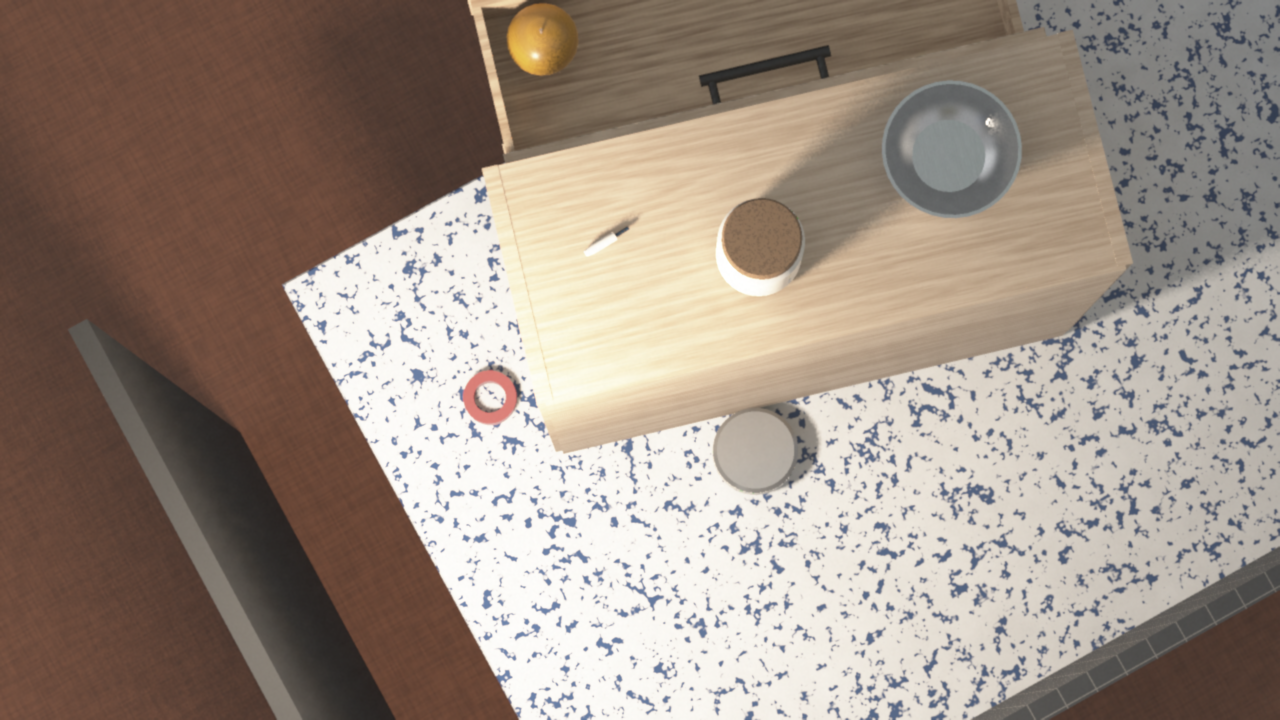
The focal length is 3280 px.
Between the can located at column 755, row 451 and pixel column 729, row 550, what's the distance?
0.11 m

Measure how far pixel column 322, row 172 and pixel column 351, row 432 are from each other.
0.33 m

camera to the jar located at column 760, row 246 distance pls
2.75 m

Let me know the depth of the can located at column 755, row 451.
3.25 m

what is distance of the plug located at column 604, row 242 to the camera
2.84 m

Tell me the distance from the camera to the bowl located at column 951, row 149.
2.85 m

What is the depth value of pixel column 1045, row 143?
2.85 m

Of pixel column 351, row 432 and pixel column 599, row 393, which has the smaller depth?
pixel column 599, row 393

